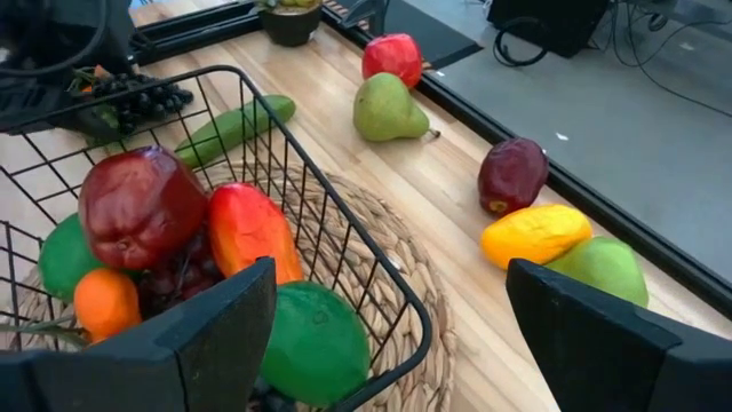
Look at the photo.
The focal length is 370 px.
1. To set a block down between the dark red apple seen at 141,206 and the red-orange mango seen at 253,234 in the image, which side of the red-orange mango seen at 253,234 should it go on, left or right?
Left
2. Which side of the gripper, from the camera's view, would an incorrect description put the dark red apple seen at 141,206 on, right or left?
Right
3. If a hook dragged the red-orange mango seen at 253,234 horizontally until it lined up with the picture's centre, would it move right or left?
Right
